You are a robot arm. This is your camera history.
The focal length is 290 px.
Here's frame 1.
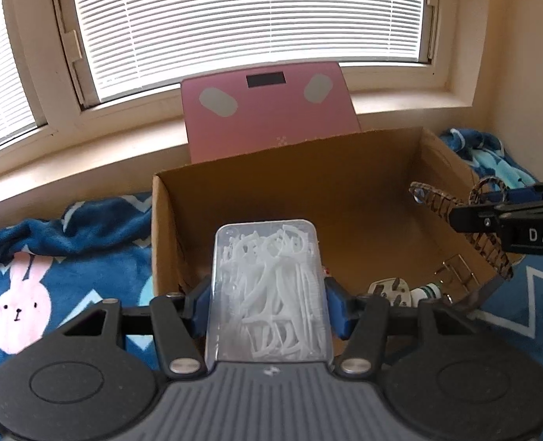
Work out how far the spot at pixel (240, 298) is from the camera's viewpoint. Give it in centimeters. 12.9 centimeters
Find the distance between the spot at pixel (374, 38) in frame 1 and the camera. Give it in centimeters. 46.6 centimeters
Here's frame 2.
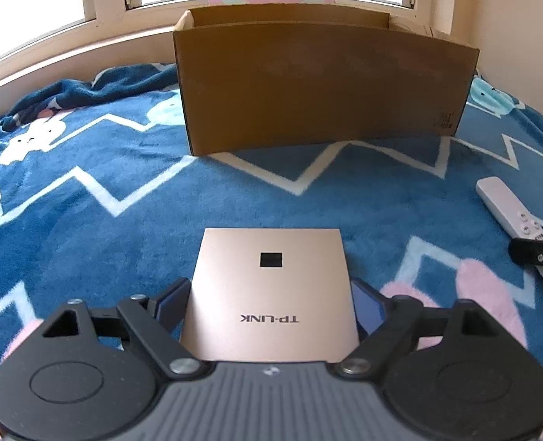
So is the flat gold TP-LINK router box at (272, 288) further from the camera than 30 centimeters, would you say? no
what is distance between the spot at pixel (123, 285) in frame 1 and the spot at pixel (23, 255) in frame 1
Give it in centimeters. 25.6 centimeters
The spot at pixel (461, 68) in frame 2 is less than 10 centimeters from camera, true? no
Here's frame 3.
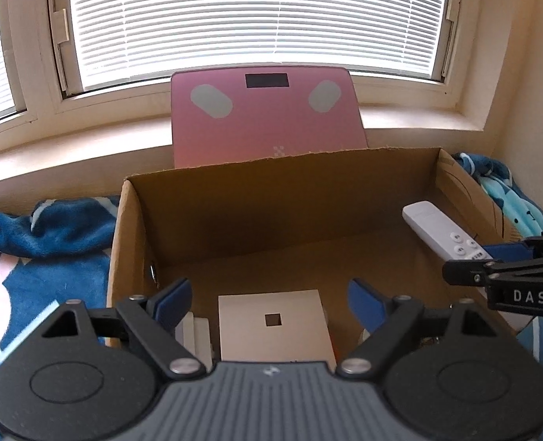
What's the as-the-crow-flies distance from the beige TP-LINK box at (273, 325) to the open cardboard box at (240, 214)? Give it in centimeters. 11.4 centimeters
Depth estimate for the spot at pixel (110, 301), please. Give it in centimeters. 14.8 centimeters
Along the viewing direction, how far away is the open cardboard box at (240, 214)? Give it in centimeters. 28.6 centimeters
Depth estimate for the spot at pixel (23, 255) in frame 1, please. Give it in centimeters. 38.4 centimeters
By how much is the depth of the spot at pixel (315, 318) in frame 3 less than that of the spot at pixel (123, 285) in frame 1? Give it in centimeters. 12.2 centimeters
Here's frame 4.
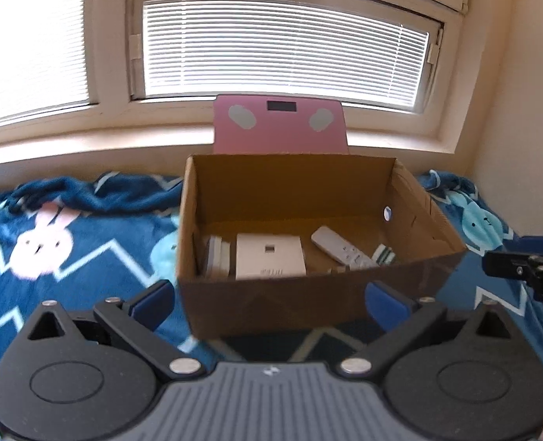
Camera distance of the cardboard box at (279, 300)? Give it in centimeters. 28.3 centimeters
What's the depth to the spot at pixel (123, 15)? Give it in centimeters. 41.0 centimeters
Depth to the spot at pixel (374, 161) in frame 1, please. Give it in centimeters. 35.0 centimeters
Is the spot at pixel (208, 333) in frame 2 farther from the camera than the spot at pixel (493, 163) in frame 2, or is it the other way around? the spot at pixel (493, 163) in frame 2
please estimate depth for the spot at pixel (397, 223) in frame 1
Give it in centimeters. 39.6 centimeters
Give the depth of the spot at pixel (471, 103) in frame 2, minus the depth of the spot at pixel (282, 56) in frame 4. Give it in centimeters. -10.4 centimeters
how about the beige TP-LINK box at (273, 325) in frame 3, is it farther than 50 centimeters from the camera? no
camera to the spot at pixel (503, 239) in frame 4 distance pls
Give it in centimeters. 50.9 centimeters
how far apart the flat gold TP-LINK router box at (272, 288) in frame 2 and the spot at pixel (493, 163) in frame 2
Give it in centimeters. 32.7 centimeters
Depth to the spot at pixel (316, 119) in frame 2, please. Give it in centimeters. 27.5 centimeters
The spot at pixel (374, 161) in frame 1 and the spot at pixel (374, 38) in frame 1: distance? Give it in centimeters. 31.3 centimeters
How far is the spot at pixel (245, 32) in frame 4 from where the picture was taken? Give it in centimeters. 50.1 centimeters
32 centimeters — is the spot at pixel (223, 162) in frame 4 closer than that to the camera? no
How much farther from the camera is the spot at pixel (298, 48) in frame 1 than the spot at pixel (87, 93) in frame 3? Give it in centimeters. 10.3 centimeters
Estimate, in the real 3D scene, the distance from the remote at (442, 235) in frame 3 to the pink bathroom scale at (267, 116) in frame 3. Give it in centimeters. 25.7 centimeters
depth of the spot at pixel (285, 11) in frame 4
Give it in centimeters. 47.9 centimeters
